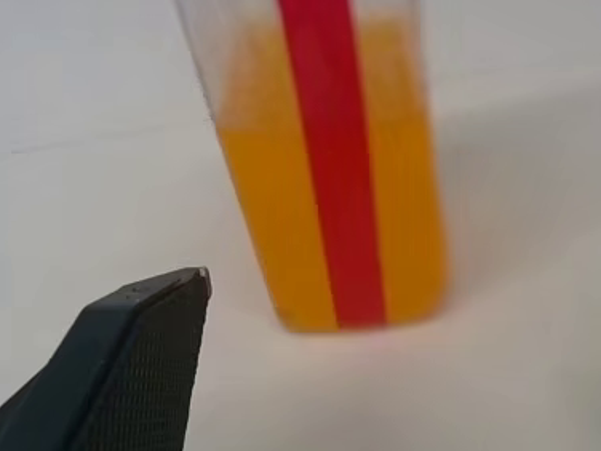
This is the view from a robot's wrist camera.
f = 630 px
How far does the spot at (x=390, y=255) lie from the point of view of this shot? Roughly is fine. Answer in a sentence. As far as I can tell, the spot at (x=390, y=255) is 14 centimeters from the camera.
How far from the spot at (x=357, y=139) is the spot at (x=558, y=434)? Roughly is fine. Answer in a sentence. In the real scene, the spot at (x=558, y=434) and the spot at (x=357, y=139) are separated by 7 centimeters, point to point.
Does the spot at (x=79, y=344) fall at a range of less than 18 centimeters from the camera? Yep
